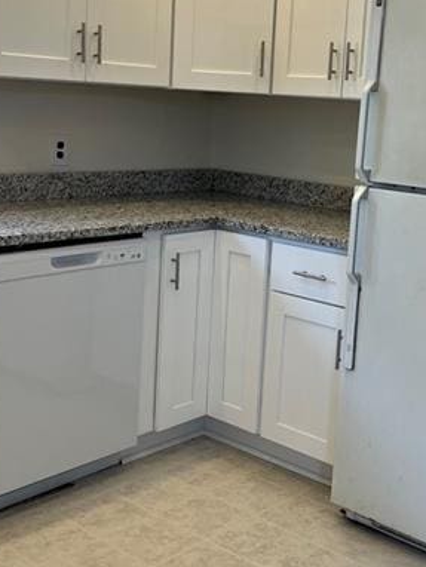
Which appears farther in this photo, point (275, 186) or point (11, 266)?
point (275, 186)

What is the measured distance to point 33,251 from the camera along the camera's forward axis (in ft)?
8.46

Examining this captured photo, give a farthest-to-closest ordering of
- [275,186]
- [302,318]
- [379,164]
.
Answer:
[275,186], [302,318], [379,164]

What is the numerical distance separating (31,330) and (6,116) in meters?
0.94

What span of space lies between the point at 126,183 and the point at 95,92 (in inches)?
15.8

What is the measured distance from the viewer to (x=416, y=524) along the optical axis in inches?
101

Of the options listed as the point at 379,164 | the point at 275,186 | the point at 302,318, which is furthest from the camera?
the point at 275,186

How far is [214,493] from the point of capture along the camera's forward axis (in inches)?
117

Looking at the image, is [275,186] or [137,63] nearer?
[137,63]

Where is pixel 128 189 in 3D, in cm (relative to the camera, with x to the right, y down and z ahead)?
(-36, -40, 356)

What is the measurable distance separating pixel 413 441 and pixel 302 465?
69 cm

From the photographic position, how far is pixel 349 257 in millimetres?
2590

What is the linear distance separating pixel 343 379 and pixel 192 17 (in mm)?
1520

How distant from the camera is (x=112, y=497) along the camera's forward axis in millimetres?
2908

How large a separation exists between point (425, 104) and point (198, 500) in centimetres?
152

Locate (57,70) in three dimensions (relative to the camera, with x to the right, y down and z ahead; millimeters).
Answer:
(-537, -736, 2884)

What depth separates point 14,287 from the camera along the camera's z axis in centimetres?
255

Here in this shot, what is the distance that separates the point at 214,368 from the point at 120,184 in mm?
887

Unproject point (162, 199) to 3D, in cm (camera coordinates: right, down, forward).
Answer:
(-21, -35, 353)

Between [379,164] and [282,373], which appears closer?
[379,164]

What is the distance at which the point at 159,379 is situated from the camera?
3.11 metres

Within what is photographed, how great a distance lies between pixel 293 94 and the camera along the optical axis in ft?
10.5

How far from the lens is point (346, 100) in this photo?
128 inches
